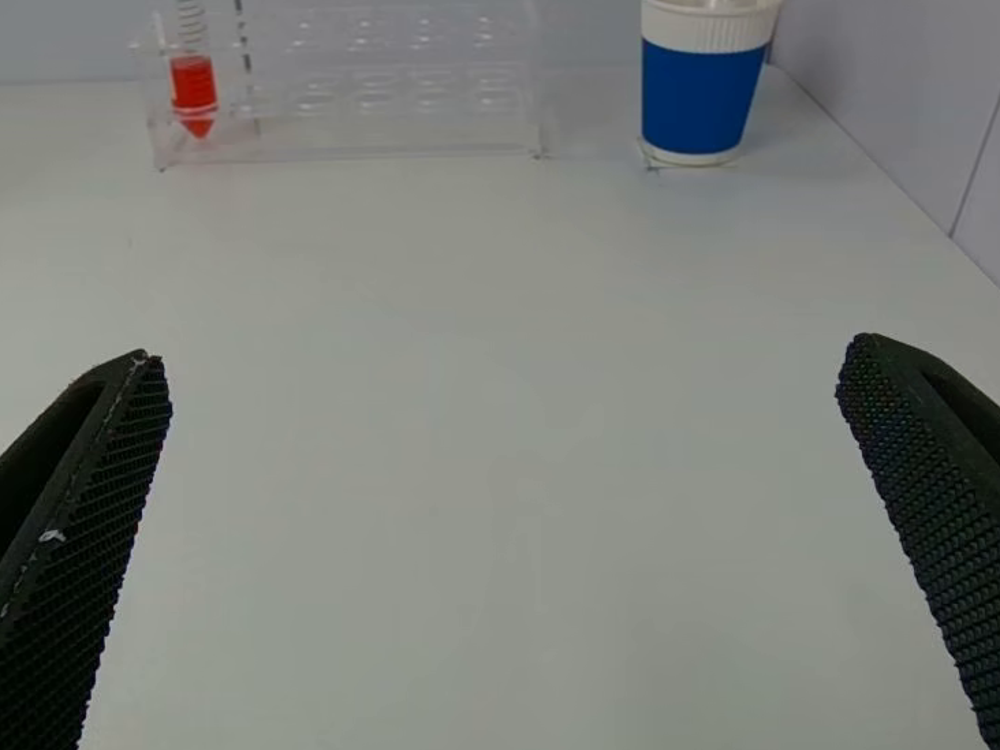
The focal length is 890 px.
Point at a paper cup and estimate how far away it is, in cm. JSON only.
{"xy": [705, 45], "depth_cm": 47.1}
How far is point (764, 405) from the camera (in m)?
0.344
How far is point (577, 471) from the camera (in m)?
0.317
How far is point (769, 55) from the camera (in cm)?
67.8
